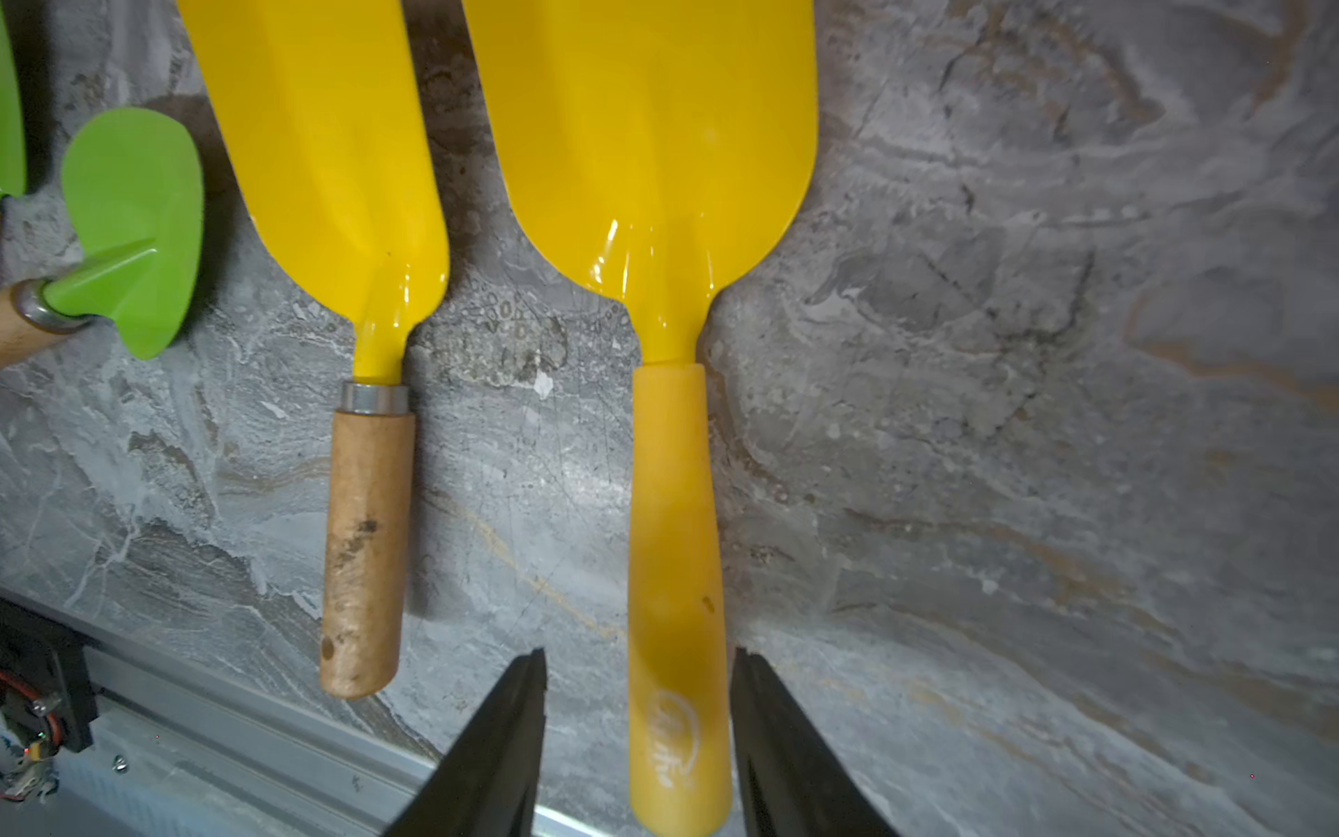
Query: If you covered the half of the photo that doesn't show the wooden handle at pixel (374,440), which half would stay visible, right or left?
Result: left
Query: If the left half of the photo were blacked out, could you still see the wooden handle at pixel (374,440)?
Result: no
Query: Which side should I shove the yellow shovel at pixel (309,71) from, left or right, so it slides out of the frame across the closer side edge?
Result: right
